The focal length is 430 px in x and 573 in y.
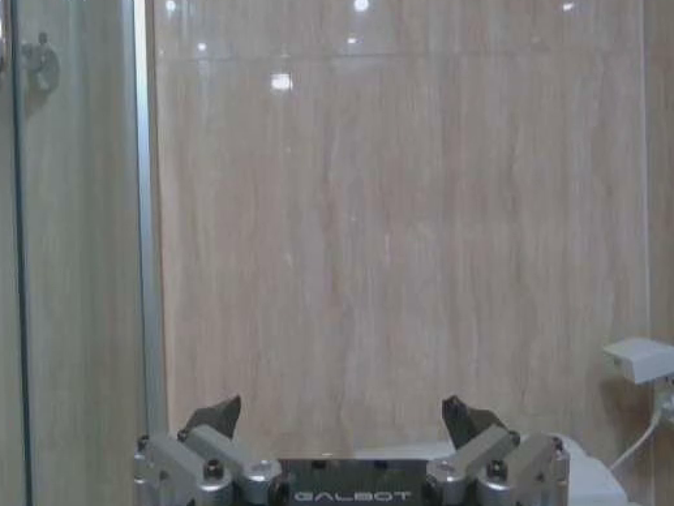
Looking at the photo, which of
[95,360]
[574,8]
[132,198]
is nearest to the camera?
[95,360]

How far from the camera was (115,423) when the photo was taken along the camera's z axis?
80.6cm

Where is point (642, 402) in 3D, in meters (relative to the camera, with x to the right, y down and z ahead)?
(0.676, 0.249, 0.939)

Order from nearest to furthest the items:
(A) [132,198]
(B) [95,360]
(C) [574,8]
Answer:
(B) [95,360] < (A) [132,198] < (C) [574,8]

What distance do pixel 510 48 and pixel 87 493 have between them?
42.67 inches

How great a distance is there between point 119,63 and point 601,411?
1169 millimetres

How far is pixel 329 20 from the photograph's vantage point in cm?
95.5

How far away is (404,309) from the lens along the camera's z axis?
0.916 metres

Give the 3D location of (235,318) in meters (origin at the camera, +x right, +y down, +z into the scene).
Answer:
(-0.220, 0.107, 0.905)

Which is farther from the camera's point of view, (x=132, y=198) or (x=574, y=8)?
(x=574, y=8)

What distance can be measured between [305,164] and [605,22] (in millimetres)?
724

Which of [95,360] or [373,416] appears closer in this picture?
[95,360]

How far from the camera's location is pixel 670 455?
89.8 cm

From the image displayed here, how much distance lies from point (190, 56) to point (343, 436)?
71.4 centimetres

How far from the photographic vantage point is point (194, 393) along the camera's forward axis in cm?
89.7

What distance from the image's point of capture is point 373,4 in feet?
3.151

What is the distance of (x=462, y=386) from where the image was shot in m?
0.919

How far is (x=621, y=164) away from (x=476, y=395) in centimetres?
50.4

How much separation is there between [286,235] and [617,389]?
0.775m

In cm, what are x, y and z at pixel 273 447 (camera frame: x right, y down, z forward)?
(-13.8, 31.5, 89.4)

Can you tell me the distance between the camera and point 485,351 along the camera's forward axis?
0.925 metres

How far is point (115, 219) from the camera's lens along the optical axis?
839mm

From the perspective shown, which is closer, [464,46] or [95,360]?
[95,360]
